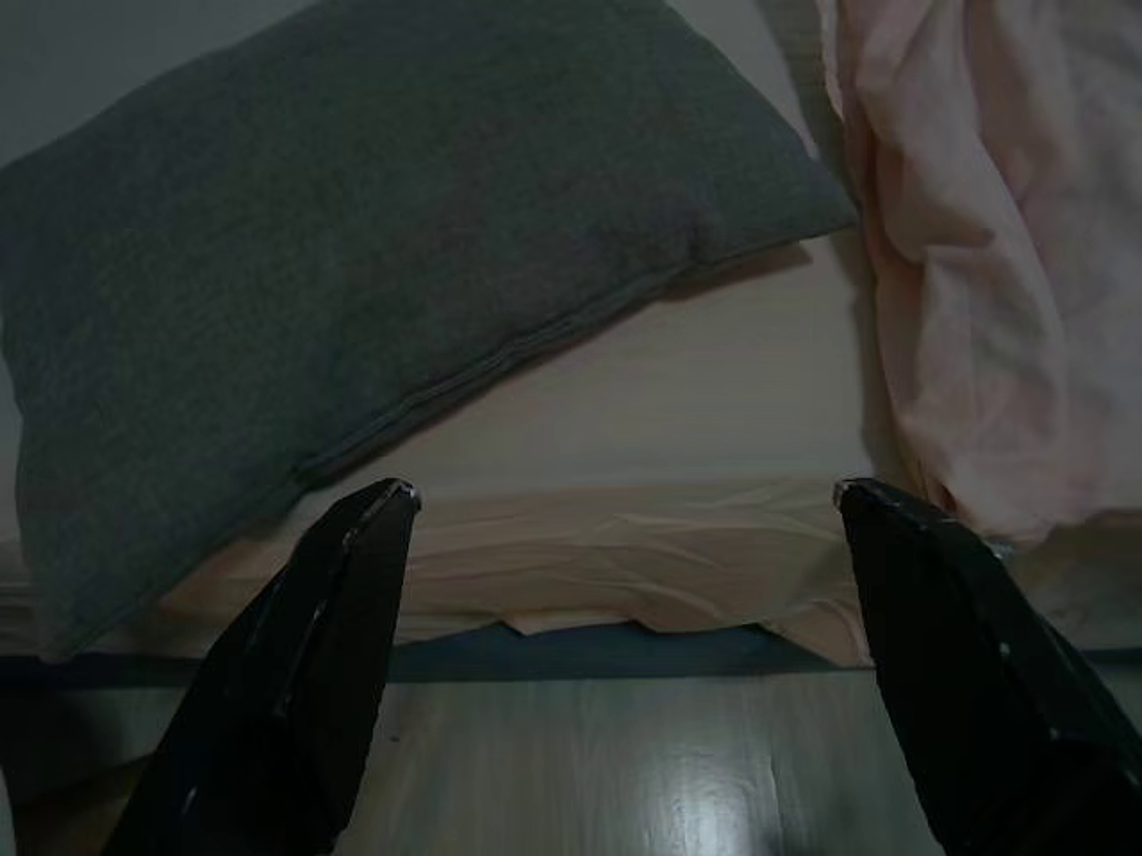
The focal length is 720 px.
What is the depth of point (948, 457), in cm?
31.4
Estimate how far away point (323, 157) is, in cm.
32.3
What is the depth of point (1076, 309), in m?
0.310
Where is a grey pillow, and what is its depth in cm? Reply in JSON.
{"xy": [357, 270], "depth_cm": 31.0}
